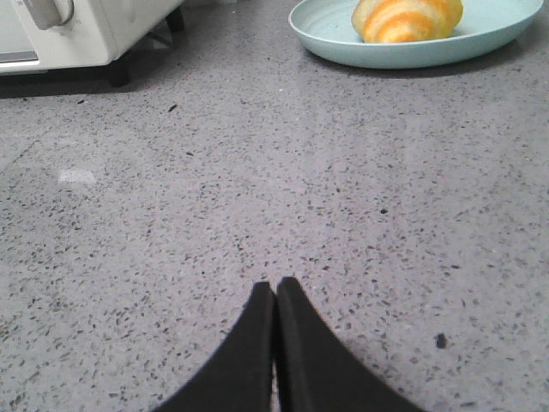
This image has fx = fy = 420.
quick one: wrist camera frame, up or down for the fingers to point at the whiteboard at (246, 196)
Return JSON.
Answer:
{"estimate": null}
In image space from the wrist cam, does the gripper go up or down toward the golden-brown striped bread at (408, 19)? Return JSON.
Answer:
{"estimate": "up"}
